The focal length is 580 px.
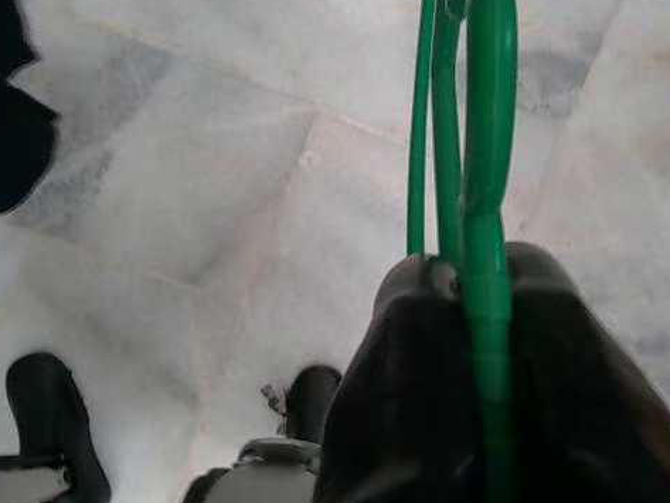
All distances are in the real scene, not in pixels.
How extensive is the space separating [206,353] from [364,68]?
0.37 meters

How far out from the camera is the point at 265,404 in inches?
25.38

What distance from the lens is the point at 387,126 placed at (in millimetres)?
652

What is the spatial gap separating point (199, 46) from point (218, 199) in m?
0.17

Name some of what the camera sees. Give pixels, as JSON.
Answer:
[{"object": "green hanger", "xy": [462, 91]}]

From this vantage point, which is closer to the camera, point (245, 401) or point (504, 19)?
point (504, 19)

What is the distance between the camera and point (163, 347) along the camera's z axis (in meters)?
0.65

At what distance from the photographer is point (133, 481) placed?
643 millimetres

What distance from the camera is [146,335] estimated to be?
0.65m

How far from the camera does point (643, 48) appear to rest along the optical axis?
0.66 metres

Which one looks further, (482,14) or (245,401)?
(245,401)

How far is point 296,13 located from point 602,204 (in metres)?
0.42

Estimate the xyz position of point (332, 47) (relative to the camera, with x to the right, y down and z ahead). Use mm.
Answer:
(-2, -232, 653)

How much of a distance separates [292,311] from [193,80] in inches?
11.07

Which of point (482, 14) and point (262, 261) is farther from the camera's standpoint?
point (262, 261)

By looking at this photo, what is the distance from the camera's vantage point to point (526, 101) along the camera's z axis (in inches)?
25.79

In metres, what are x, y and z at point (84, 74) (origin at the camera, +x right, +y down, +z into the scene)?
(-0.277, -0.196, 0.652)

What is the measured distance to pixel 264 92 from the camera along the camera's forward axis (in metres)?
0.65
